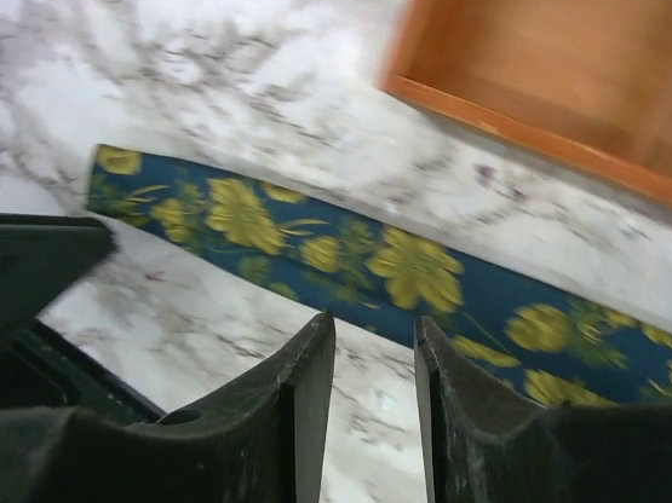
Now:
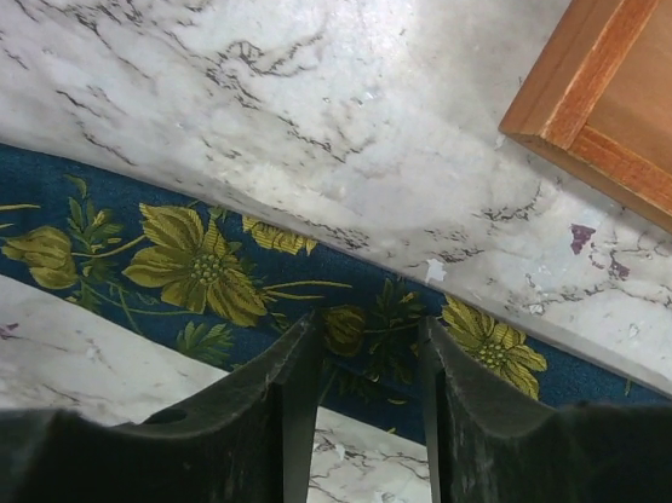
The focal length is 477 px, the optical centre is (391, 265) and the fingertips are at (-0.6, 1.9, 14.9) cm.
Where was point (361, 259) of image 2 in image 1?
[345, 207]
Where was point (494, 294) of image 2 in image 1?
[433, 224]
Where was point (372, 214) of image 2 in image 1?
[349, 177]
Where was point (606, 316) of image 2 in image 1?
[516, 233]
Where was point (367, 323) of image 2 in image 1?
[340, 248]
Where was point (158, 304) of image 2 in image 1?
[227, 244]
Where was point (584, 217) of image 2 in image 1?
[485, 160]
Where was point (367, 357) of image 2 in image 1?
[344, 272]
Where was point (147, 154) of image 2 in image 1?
[226, 156]
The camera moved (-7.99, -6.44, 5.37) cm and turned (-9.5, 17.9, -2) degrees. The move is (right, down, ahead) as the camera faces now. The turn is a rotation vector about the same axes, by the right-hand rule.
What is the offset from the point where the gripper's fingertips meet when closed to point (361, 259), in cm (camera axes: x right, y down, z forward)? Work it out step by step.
Same point in image 1: (345, 207)
Lens distortion: small
With the camera's turn undone = (345, 207) rotated by (9.5, -17.9, 2) degrees = (183, 110)
Parallax in x = 183 - 361 = -178 px
Pixels from centre = 183 - 391 = -208 px
Depth = (focal length × move right - pixels from centre × move ahead) / parallax = (477 × (-7.99) - (-208) × 5.37) / (-178) = (-3811.23 - (-1116.96)) / (-178) = -2694.27 / (-178) = 15.1 cm
Right of the camera = (x - centre x) × depth / focal length = (361 - 391) × 15.1 / 477 = -0.9 cm
Down from the camera = (y - centre y) × depth / focal length = (259 - 265) × 15.1 / 477 = -0.2 cm
Offset = (right, down, depth) - fingertips = (-0.9, -0.2, 15.1) - (-0.6, 1.9, 14.9) = (-0.3, -2.1, 0.2) cm
Would closing now pinch that exact spot? no
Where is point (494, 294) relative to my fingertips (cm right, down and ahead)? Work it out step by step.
Same point in image 1: (433, 224)
Lens distortion: small
With the camera's turn undone = (433, 224) rotated by (9.5, -17.9, 2) degrees = (284, 139)
Parallax in x = 284 - 494 = -210 px
Pixels from centre = 284 - 391 = -107 px
Depth = (focal length × move right - pixels from centre × move ahead) / parallax = (477 × (-7.99) - (-107) × 5.37) / (-210) = (-3811.23 - (-574.59)) / (-210) = -3236.64 / (-210) = 15.4 cm
Right of the camera = (x - centre x) × depth / focal length = (494 - 391) × 15.4 / 477 = 3.3 cm
Down from the camera = (y - centre y) × depth / focal length = (294 - 265) × 15.4 / 477 = 0.9 cm
Offset = (right, down, depth) - fingertips = (3.3, 0.9, 15.4) - (-0.6, 1.9, 14.9) = (3.9, -1.0, 0.5) cm
Would closing now pinch that exact spot? maybe
